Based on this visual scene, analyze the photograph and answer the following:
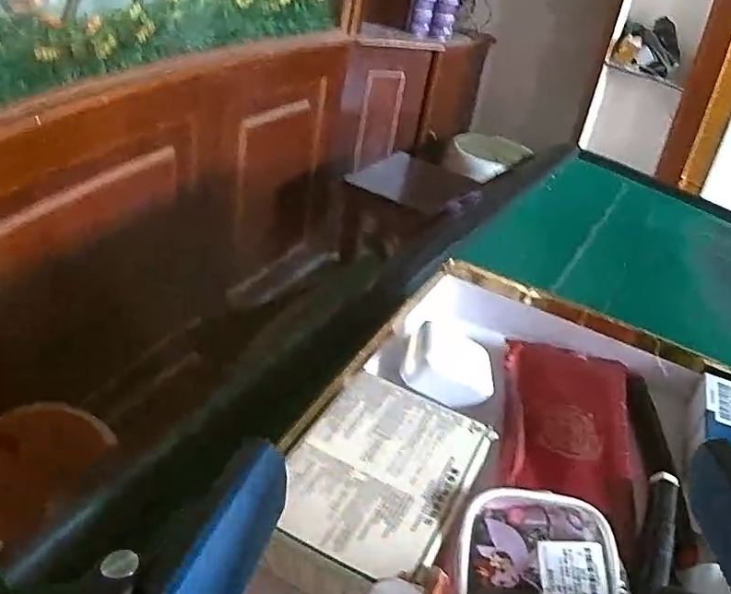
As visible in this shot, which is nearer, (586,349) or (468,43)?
(586,349)

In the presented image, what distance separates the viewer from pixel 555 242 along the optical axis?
1.688ft

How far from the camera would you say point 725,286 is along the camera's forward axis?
1.609ft

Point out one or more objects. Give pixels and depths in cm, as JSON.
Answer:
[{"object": "red fabric case", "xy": [566, 434], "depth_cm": 28.2}, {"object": "gold-rimmed white box", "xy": [566, 305], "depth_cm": 35.8}, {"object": "small white case", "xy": [446, 361], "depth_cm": 30.3}, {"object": "printed beige box", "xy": [382, 481], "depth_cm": 22.6}, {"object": "green felt table", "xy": [677, 259], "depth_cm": 52.4}]

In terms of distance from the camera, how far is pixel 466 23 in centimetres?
170.7

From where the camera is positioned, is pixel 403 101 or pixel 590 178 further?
pixel 403 101

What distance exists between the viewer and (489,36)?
5.411ft

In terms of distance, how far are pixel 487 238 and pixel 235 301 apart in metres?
0.963

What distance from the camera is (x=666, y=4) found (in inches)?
51.08

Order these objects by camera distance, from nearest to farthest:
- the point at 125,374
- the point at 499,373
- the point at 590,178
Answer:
the point at 499,373 → the point at 590,178 → the point at 125,374

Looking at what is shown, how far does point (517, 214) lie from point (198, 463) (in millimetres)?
399

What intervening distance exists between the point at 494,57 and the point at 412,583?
5.955 feet

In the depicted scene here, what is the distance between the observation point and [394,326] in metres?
0.326

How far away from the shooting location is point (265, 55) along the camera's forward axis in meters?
1.089

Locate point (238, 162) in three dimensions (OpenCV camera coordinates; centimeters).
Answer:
(-28.2, -28.3, 118.2)

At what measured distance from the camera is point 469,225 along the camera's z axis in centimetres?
50.0

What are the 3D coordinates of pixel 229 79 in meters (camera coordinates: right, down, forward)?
(-0.280, -0.415, 1.034)

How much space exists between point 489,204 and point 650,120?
48.09 inches
